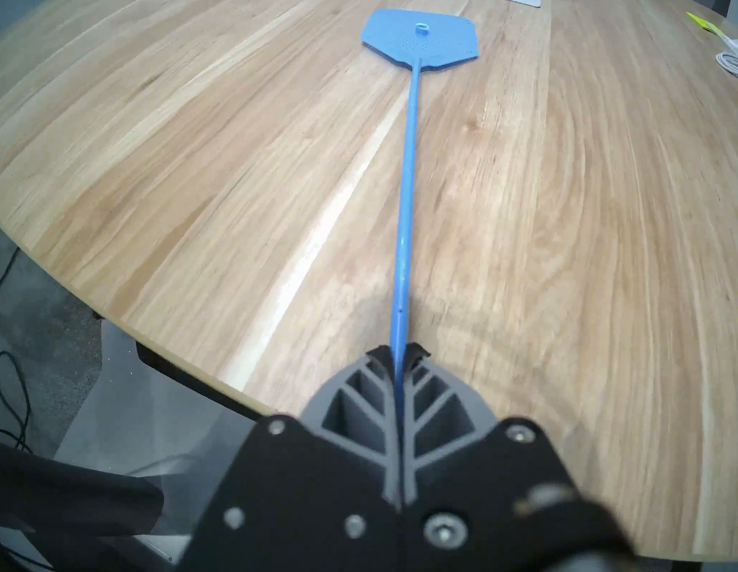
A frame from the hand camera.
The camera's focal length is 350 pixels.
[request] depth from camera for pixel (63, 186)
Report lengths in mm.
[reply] 196 millimeters.
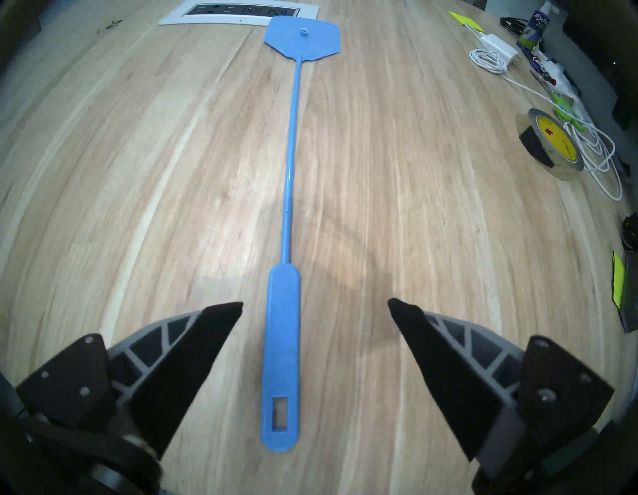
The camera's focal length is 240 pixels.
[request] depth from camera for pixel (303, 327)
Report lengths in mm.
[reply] 158 millimeters.
